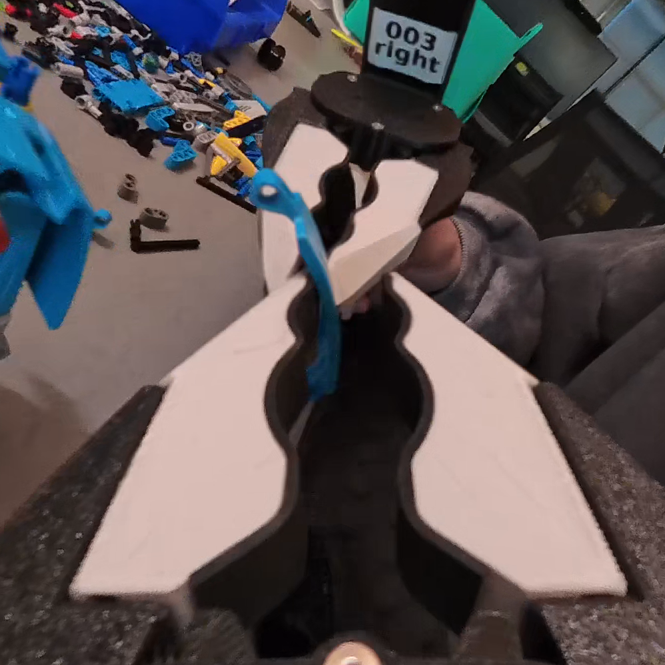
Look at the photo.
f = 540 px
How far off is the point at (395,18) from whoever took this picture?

Estimated at 23.7 cm.

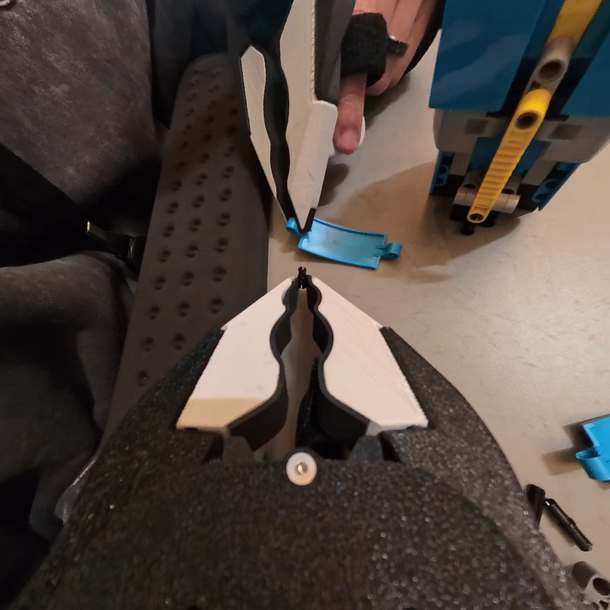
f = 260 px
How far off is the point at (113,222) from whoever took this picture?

Estimated at 21.3 cm.

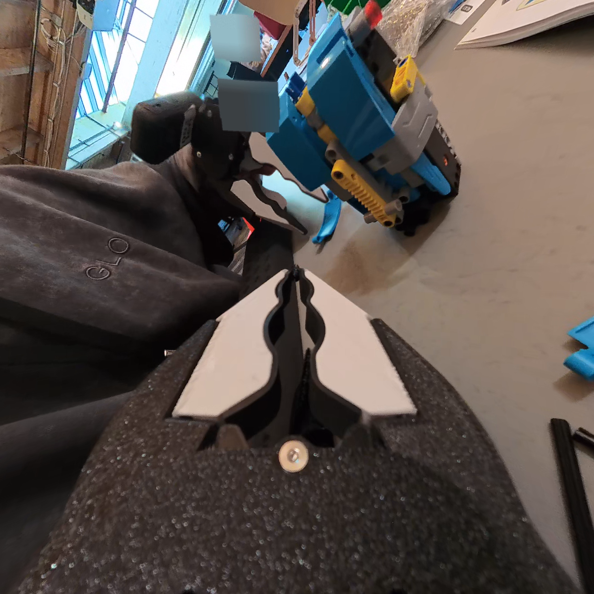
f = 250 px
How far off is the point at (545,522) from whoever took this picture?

Estimated at 8.3 cm.

